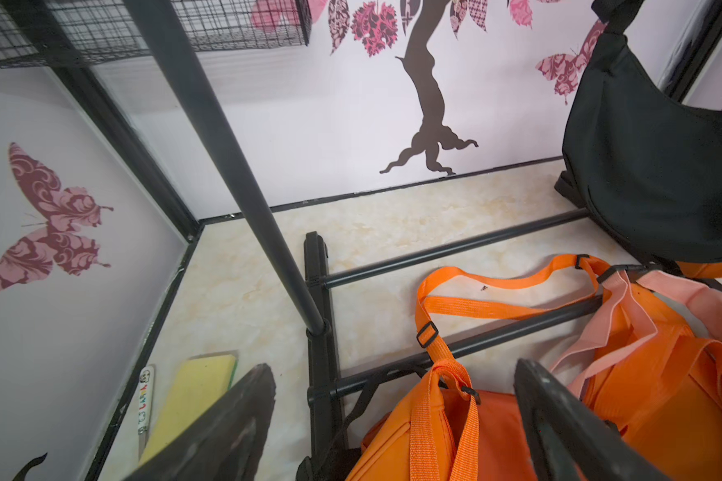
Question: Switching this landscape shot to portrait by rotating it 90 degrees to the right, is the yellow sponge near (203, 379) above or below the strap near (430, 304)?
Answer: above

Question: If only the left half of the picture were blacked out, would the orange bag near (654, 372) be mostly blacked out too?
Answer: no

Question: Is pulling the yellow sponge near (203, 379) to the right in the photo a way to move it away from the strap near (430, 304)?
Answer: no

